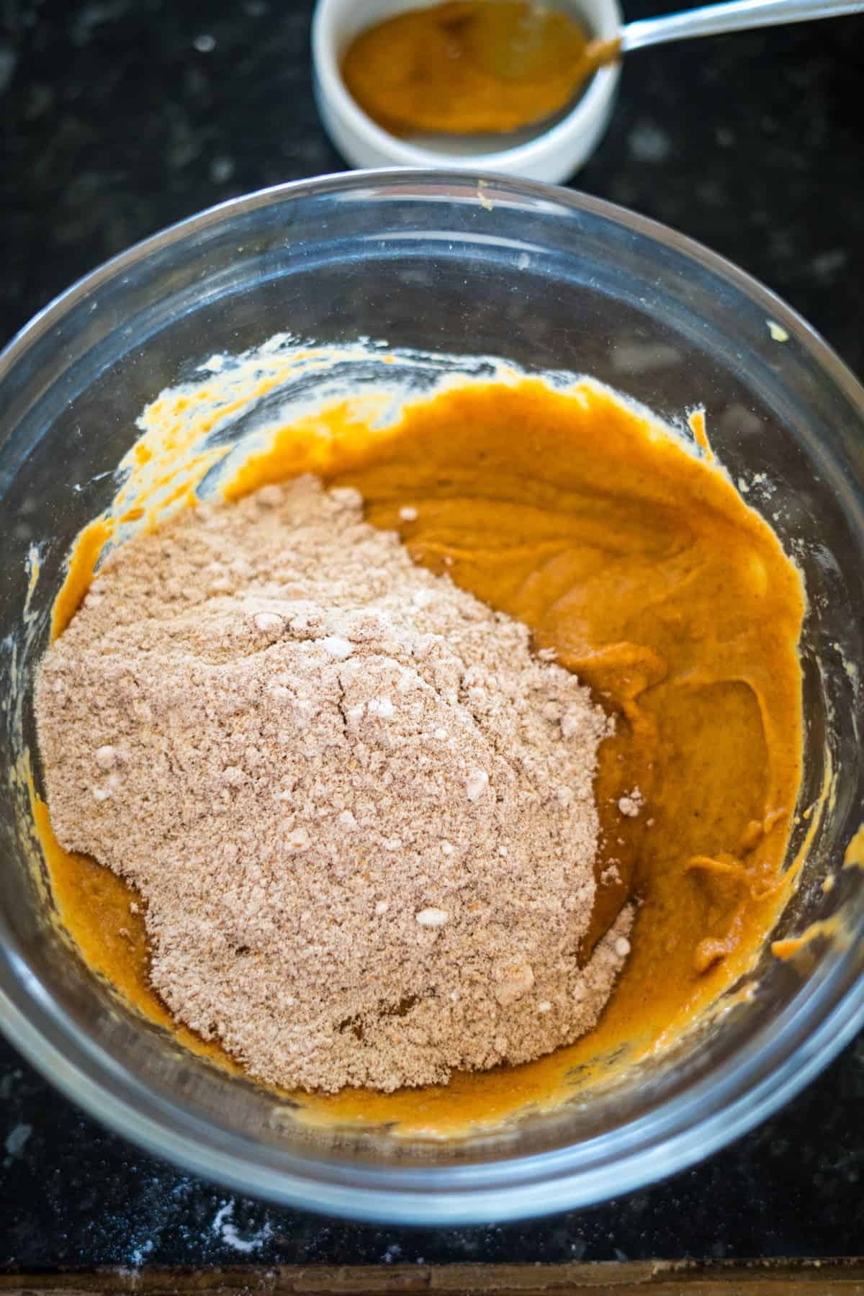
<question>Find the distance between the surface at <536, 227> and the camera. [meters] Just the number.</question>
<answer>0.444</answer>
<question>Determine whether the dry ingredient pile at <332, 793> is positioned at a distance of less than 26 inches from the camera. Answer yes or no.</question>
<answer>yes</answer>
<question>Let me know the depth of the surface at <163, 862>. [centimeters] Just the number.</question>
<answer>42.6</answer>
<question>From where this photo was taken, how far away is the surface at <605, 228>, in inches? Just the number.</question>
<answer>17.4</answer>
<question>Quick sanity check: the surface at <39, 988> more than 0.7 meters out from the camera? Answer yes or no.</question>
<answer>no</answer>
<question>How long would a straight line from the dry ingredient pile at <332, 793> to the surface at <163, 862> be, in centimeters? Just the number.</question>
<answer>4.3</answer>
